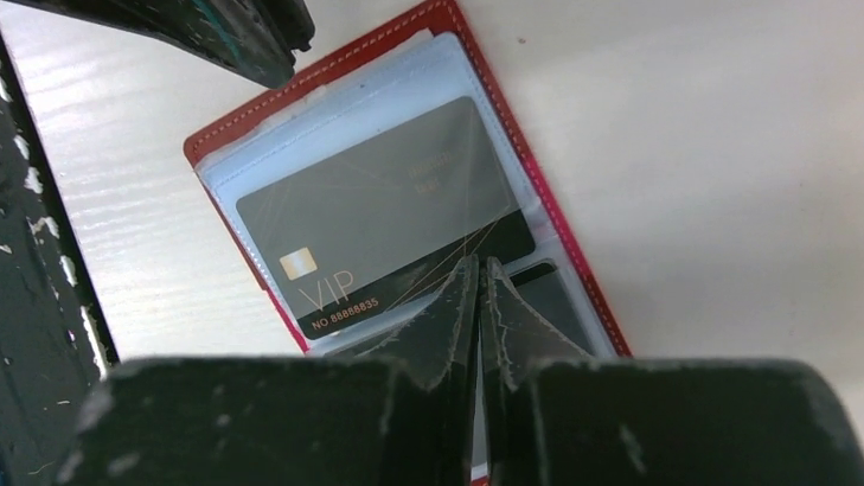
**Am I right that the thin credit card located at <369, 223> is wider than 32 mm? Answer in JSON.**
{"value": true}

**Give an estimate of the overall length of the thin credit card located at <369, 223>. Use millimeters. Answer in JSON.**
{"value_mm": 86}

